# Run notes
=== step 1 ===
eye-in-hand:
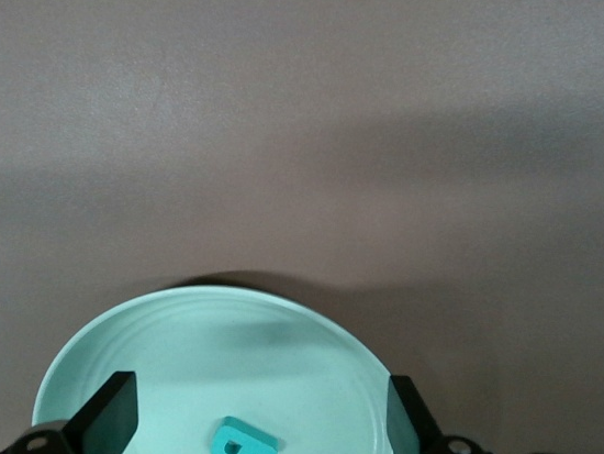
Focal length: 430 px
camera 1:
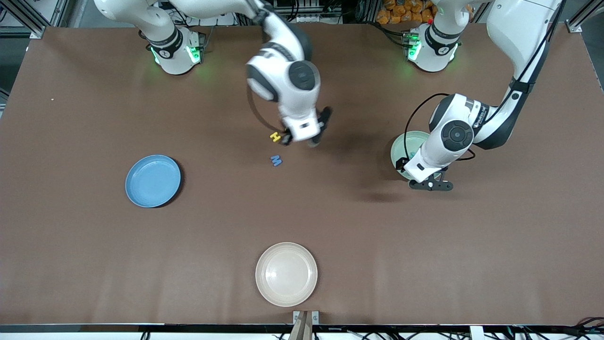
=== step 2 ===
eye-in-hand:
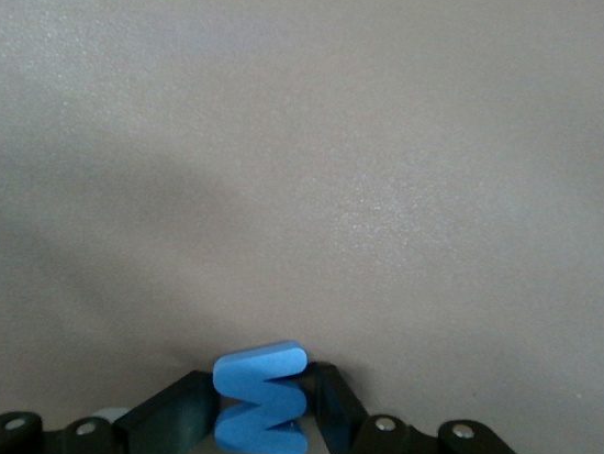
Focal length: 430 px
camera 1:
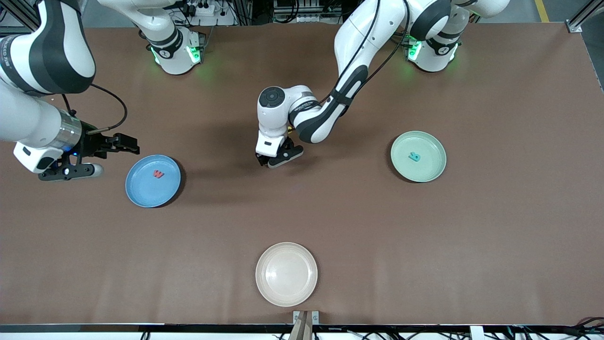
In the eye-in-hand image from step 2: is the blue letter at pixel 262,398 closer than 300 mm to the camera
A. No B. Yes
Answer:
B. Yes
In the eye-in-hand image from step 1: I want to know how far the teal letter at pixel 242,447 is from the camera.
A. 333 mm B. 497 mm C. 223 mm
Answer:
C. 223 mm
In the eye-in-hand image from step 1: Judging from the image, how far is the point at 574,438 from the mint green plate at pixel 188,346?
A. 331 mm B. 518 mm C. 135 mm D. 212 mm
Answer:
D. 212 mm
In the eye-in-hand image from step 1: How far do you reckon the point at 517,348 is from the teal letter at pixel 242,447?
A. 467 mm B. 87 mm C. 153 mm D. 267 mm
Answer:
C. 153 mm
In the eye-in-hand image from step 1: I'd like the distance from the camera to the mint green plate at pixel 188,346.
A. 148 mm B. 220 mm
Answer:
B. 220 mm
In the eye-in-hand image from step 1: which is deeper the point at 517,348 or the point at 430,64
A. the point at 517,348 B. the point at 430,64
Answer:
A. the point at 517,348
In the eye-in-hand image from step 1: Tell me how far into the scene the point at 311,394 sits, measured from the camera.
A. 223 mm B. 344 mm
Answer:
A. 223 mm
